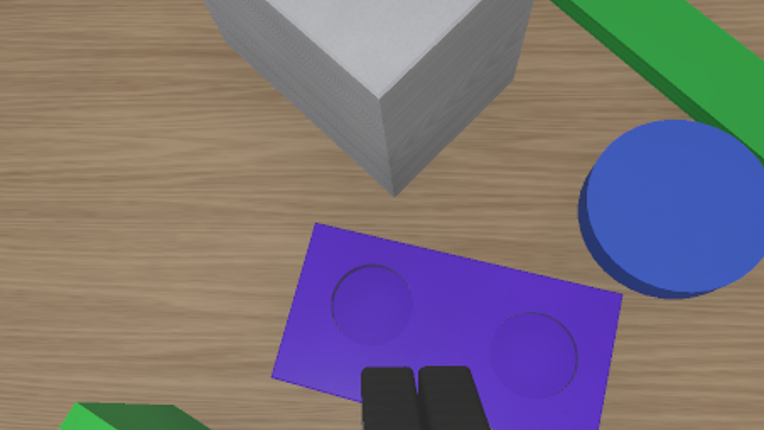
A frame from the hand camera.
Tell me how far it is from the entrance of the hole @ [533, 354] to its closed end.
0.3 centimetres.
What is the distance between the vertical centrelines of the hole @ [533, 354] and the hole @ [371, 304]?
5.0 centimetres.
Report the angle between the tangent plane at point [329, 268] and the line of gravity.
90°.
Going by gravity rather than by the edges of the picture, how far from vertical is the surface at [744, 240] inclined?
90°.
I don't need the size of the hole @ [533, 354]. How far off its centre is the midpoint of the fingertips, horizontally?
3.7 centimetres.
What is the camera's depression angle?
73°.
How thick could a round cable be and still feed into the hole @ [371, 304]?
2.6 centimetres.
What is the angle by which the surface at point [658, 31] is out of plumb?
90°.
